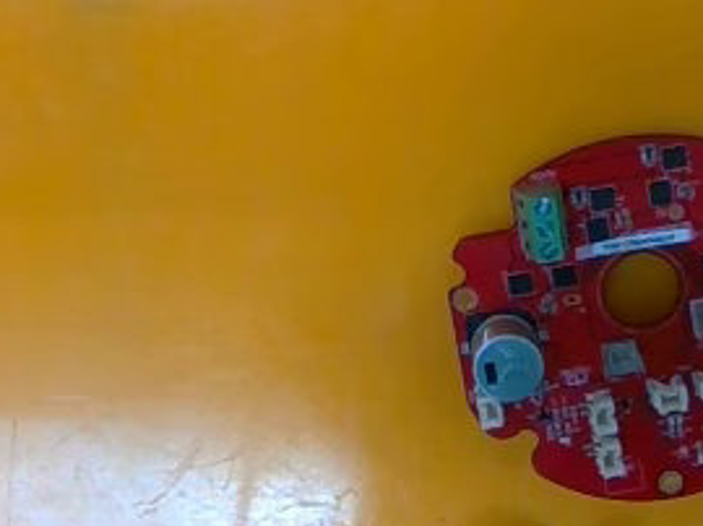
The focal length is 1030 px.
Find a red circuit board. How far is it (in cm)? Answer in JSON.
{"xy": [680, 201], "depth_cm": 24.2}
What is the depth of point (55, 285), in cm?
25.3
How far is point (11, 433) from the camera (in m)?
0.266
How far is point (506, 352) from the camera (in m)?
0.231
